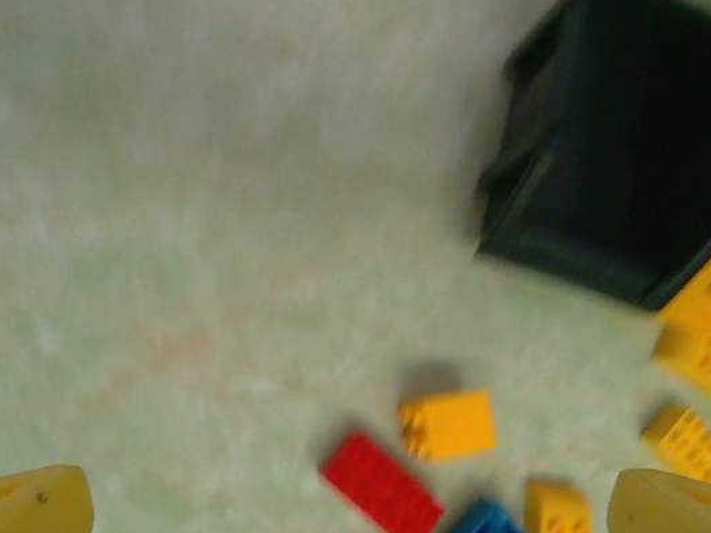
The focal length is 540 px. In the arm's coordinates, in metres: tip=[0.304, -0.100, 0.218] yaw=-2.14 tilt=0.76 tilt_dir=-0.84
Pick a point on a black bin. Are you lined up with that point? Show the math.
Black bin: at (609, 180)
Spot straight below the gripper: (257, 425)
Gap right in the picture ≈ 0.231 m
Gap up in the picture ≈ 0.164 m
Picture right, in the arm's axes = (cos(yaw), sin(yaw)) = (cos(-2.14), sin(-2.14)) = (-0.539, -0.842)
Picture up, in the arm's axes = (-sin(yaw), cos(yaw)) = (0.842, -0.539)
Move = gap right × picture right + gap up × picture up = 0.231 × (-0.539, -0.842) + 0.164 × (0.842, -0.539) = (0.014, -0.283) m
New position = tip + move = (0.304, -0.100) + (0.014, -0.283) = (0.318, -0.383) m
Length of the move = √(0.014² + (-0.283)²) = 0.283 m
Lined up (within 0.02 m)? 0.283 ≥ 0.02, so no
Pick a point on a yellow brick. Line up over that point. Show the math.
Yellow brick: at (703, 356)
Spot straight below the gripper: (257, 425)
Gap right in the picture ≈ 0.280 m
Gap up in the picture ≈ 0.044 m
Picture right, in the arm's axes = (cos(yaw), sin(yaw)) = (cos(-2.14), sin(-2.14)) = (-0.539, -0.842)
Picture up, in the arm's axes = (-sin(yaw), cos(yaw)) = (0.842, -0.539)
Move = gap right × picture right + gap up × picture up = 0.280 × (-0.539, -0.842) + 0.044 × (0.842, -0.539) = (-0.114, -0.259) m
New position = tip + move = (0.304, -0.100) + (-0.114, -0.259) = (0.190, -0.359) m
Length of the move = √((-0.114)² + (-0.259)²) = 0.283 m
Lined up already (within 0.02 m)? 0.283 ≥ 0.02, so no
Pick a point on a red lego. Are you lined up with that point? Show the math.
Red lego: at (365, 475)
Spot straight below the gripper: (257, 425)
Gap right in the picture ≈ 0.055 m
Gap up in the picture ≈ -0.024 m
Picture right, in the arm's axes = (cos(yaw), sin(yaw)) = (cos(-2.14), sin(-2.14)) = (-0.539, -0.842)
Picture up, in the arm's axes = (-sin(yaw), cos(yaw)) = (0.842, -0.539)
Move = gap right × picture right + gap up × picture up = 0.055 × (-0.539, -0.842) + (-0.024) × (0.842, -0.539) = (-0.050, -0.033) m
New position = tip + move = (0.304, -0.100) + (-0.050, -0.033) = (0.254, -0.133) m
Length of the move = √((-0.050)² + (-0.033)²) = 0.060 m
Lined up (within 0.02 m)? 0.060 ≥ 0.02, so no
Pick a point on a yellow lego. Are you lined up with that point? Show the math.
Yellow lego: at (449, 424)
Spot straight below the gripper: (257, 425)
Gap right in the picture ≈ 0.097 m
Gap up in the picture ≈ 0.002 m
Picture right, in the arm's axes = (cos(yaw), sin(yaw)) = (cos(-2.14), sin(-2.14)) = (-0.539, -0.842)
Picture up, in the arm's axes = (-sin(yaw), cos(yaw)) = (0.842, -0.539)
Move = gap right × picture right + gap up × picture up = 0.097 × (-0.539, -0.842) + 0.002 × (0.842, -0.539) = (-0.051, -0.083) m
New position = tip + move = (0.304, -0.100) + (-0.051, -0.083) = (0.253, -0.183) m
Length of the move = √((-0.051)² + (-0.083)²) = 0.097 m
Lined up (within 0.02 m)? 0.097 ≥ 0.02, so no
